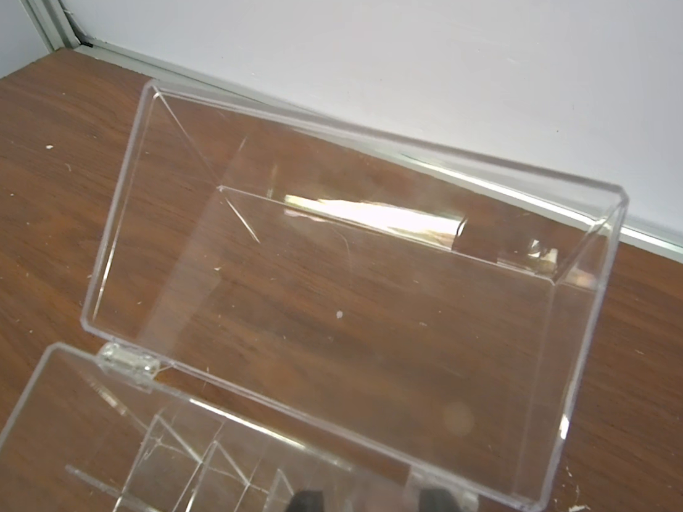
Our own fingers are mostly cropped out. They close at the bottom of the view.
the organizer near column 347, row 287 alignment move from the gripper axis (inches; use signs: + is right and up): (-0.2, -2.3)
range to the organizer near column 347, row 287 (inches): 12.2
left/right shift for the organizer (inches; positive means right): -0.2
